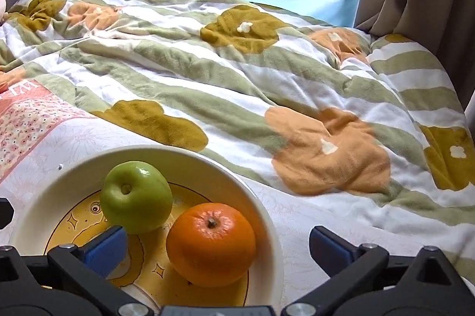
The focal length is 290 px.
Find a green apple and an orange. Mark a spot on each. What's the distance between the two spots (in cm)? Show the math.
Green apple: pixel (136, 196), depth ≈ 18.3 cm
Orange: pixel (211, 244), depth ≈ 16.4 cm
Difference across the image ≈ 5.6 cm
Depth difference = 18.3 − 16.4 = 1.9 cm
Total distance = √(difference across the image² + depth difference²) = √(5.6² + 1.9²) = 5.9 cm
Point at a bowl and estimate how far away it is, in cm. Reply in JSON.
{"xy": [265, 224], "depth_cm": 19.0}
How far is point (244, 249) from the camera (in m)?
0.167
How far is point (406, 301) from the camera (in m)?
0.051
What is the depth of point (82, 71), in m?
0.727
